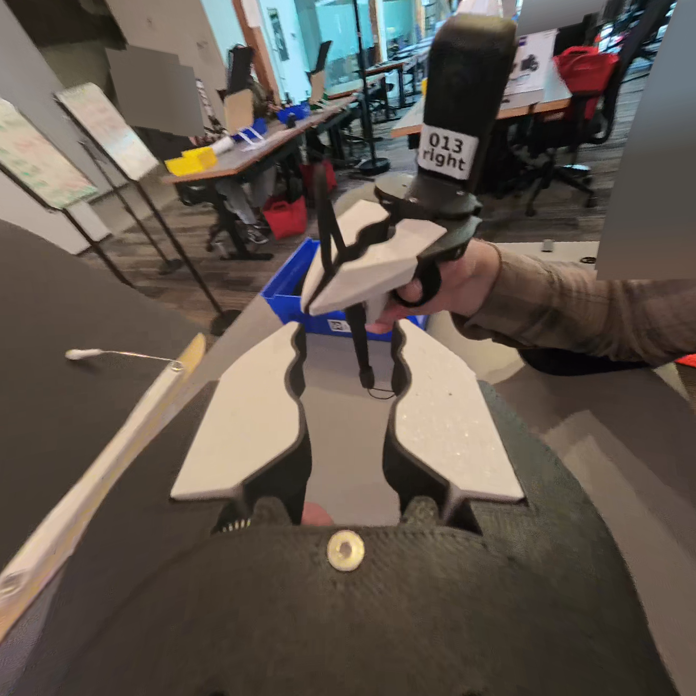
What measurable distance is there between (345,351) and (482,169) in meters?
2.580

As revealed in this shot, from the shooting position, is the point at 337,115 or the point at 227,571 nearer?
the point at 227,571

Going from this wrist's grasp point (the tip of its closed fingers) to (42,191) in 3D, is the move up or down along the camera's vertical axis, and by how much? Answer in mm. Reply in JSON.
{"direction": "up", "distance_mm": 517}

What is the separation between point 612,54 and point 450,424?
2.593 m

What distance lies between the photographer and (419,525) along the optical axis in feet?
0.181

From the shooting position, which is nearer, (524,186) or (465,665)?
(465,665)

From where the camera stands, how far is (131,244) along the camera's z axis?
11.925 feet

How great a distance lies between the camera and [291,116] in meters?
2.525

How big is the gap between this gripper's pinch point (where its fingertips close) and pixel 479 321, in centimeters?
21.5

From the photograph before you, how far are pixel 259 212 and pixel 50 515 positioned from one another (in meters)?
3.200

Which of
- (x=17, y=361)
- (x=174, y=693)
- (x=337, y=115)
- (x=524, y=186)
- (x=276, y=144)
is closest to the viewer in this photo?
(x=174, y=693)

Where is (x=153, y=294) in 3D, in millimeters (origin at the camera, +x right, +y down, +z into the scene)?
(-1700, -467, 2548)

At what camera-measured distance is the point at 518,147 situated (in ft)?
7.564

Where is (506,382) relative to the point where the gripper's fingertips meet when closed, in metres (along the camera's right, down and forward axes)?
(0.229, 0.060, 0.279)

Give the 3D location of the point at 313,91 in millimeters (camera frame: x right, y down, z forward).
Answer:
(-349, -2556, 2914)

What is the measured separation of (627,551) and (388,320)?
0.315 meters

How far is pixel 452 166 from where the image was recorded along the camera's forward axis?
207 millimetres

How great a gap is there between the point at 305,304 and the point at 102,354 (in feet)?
0.946

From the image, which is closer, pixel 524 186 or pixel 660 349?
pixel 660 349

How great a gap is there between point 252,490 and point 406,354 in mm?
64

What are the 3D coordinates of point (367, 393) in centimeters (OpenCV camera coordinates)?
(3.1, 7.1, 46.1)

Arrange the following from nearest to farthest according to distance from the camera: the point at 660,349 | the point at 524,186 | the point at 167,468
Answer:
the point at 167,468, the point at 660,349, the point at 524,186

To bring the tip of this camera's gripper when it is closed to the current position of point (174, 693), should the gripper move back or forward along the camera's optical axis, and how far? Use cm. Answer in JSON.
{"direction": "back", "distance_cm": 10.7}

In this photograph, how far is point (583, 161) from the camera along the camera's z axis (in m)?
2.554

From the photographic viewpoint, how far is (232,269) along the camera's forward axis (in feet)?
8.338

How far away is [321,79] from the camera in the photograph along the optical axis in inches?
114.91

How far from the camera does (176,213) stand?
4173mm
